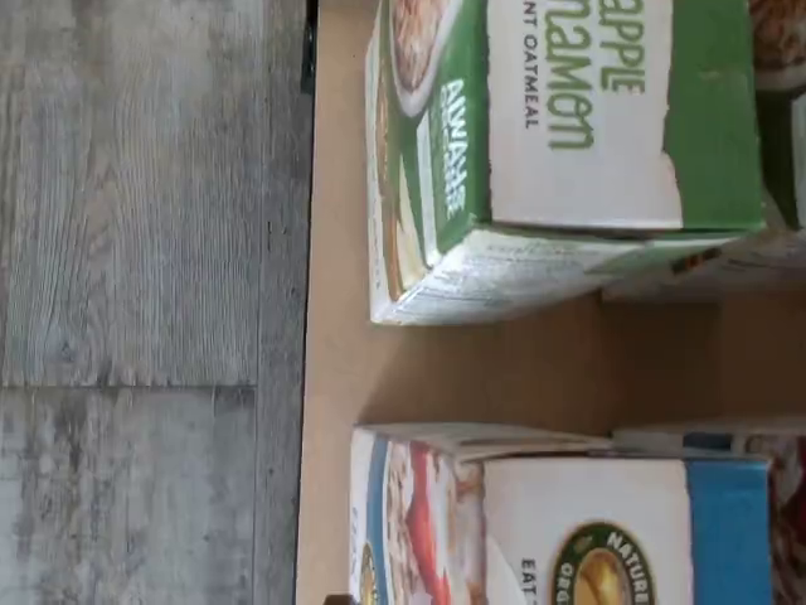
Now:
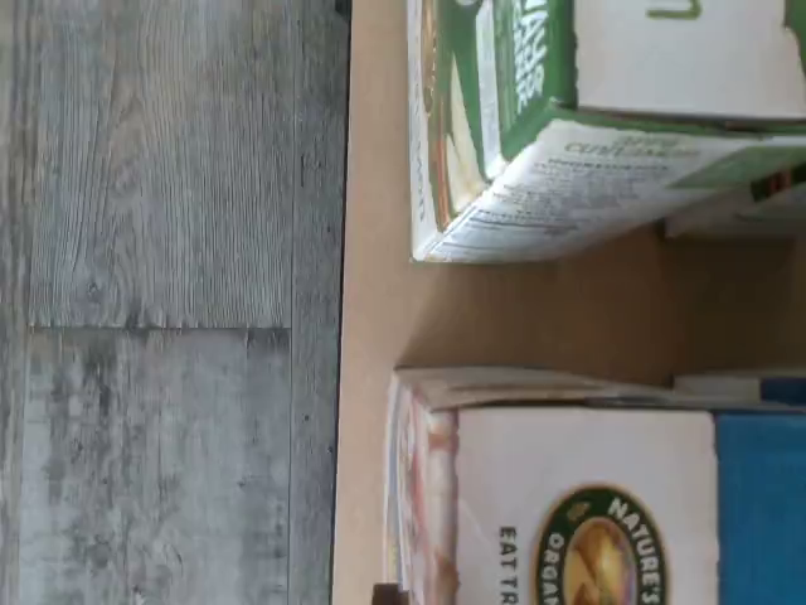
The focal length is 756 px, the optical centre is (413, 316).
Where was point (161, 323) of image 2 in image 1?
[131, 381]
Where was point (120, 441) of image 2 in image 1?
[89, 497]
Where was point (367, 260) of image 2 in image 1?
[328, 323]
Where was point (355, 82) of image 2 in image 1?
[318, 160]
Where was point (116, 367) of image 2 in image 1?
[86, 425]
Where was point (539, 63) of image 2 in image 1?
[461, 184]
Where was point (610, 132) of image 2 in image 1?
[521, 239]
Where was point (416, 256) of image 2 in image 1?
[373, 319]
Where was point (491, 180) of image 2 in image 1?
[431, 267]
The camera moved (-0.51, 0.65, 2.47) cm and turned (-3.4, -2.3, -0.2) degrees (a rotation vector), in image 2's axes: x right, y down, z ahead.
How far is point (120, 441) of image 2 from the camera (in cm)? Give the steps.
Match in image 1: (89, 497)
Lens distortion: small
With the camera's turn undone = (89, 497) rotated by (3.4, 2.3, 0.2) degrees = (127, 447)
Shift in x = 127 − 120 = 7 px, too small to triangulate
Estimated depth ≈ 38.7 cm
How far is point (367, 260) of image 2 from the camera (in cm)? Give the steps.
Match in image 1: (328, 323)
Lens distortion: small
With the camera's turn undone = (328, 323) rotated by (3.4, 2.3, 0.2) degrees = (359, 278)
Shift in y = 278 − 260 = 18 px
Pixels from centre = 278 − 316 = -38 px
Depth = (focal length × move down − pixels from centre × move ahead) / shift = (756 × 0.65 − (-38) × 2.47) / 18 = (491.4 − (-93.86)) / 18 = 585.26 / 18 = 32.5 cm
